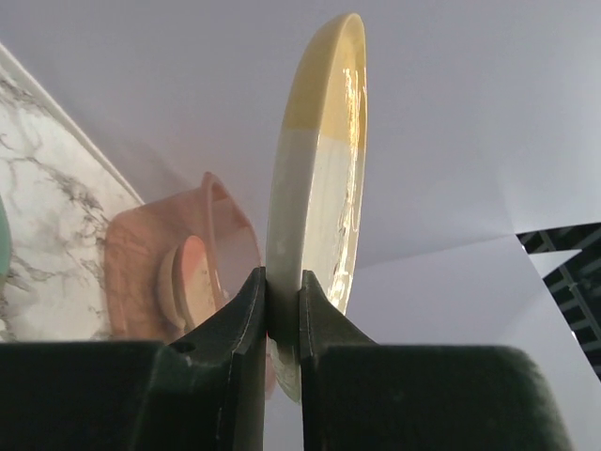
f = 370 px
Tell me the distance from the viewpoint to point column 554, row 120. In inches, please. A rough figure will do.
Point column 554, row 120 sits about 27 in away.
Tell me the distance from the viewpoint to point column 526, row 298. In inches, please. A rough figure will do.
Point column 526, row 298 sits about 41 in away.
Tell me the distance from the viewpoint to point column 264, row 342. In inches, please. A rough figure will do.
Point column 264, row 342 sits about 4 in away.
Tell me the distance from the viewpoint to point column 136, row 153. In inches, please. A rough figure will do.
Point column 136, row 153 sits about 23 in away.
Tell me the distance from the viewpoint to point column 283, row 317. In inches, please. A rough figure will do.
Point column 283, row 317 sits about 5 in away.
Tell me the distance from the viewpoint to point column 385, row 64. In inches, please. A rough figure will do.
Point column 385, row 64 sits about 20 in away.
